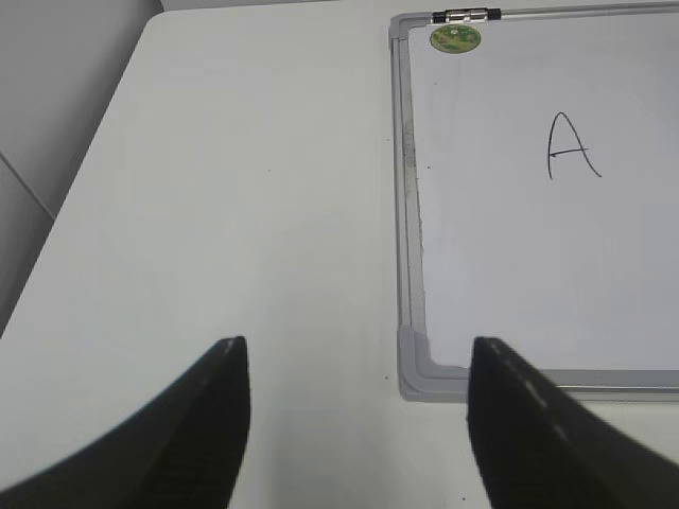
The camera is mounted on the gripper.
The actual distance between the point at (123, 108) and the point at (601, 136) is close to 47.6 cm.
Along the camera's viewing axis, the point at (601, 136) is 47.1 cm out.
The image puts the point at (255, 156) at a depth of 50.1 cm.
The camera depth at the point at (654, 118) is 47.9 cm.
Relative to the camera, the point at (610, 349) sits at a depth of 35.5 cm.
The distance between the lens and the point at (674, 224) is 40.9 cm.
